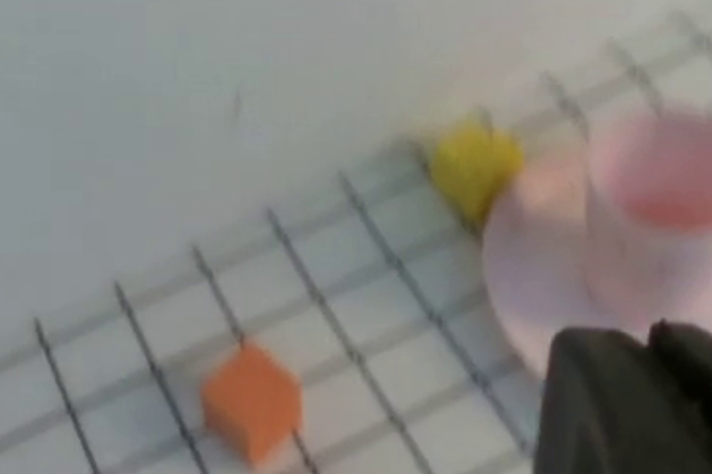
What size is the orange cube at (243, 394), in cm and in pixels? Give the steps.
Actual size ≈ 4.6 cm
Endpoints: (218, 369), (286, 437)
Size in pixels = sqrt((286 - 218)^2 + (437 - 369)^2) = 96 px
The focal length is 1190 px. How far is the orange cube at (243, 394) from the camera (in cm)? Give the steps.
Distance from the camera = focal length * actual size / size in pixels = 1190 * 4.6 / 96 = 57.0 cm
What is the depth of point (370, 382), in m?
0.618
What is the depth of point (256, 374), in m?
0.589
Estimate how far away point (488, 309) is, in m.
0.634
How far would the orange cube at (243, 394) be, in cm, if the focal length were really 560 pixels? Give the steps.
Distance from the camera = focal length * actual size / size in pixels = 560 * 4.6 / 96 = 26.8 cm
